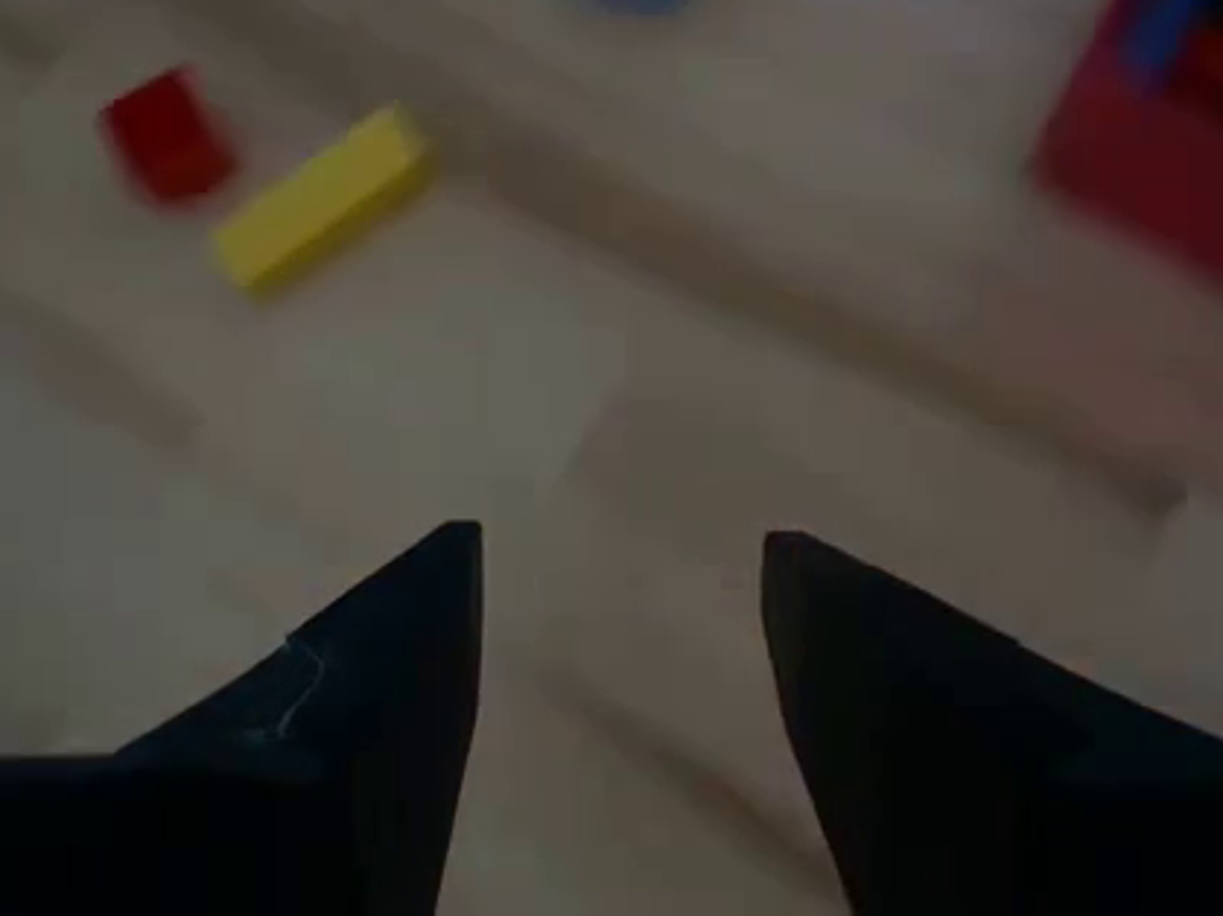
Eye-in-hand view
Operator: From the camera's view, is it untrue that the yellow bar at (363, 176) is not to the left of the red block at (173, 144)?
Robot: no
Operator: If a tool sweeps the red block at (173, 144) rightward in the camera image, does the red block at (173, 144) get closer to the yellow bar?
Robot: yes
